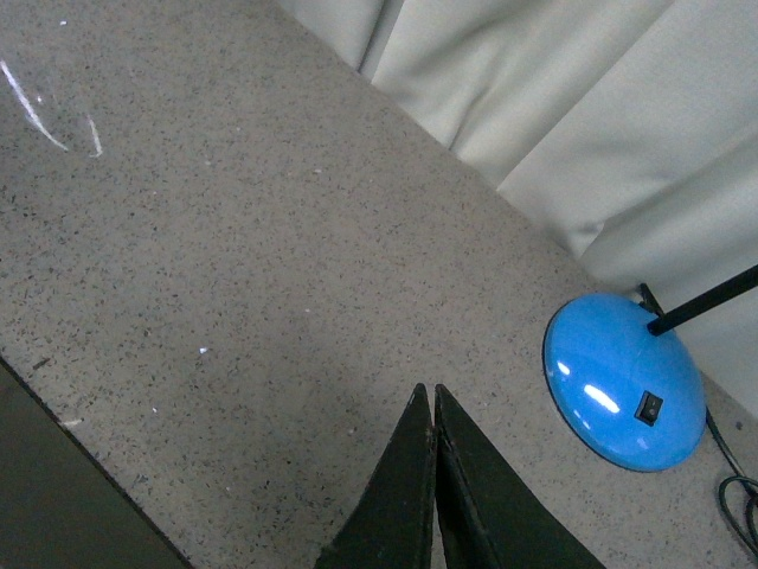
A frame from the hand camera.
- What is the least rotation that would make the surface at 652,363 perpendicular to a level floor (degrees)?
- About 88°.
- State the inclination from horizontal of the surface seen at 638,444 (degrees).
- About 32°.
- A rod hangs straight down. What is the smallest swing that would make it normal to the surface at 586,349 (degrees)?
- About 22°.
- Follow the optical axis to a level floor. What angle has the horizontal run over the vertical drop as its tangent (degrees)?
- About 35°.
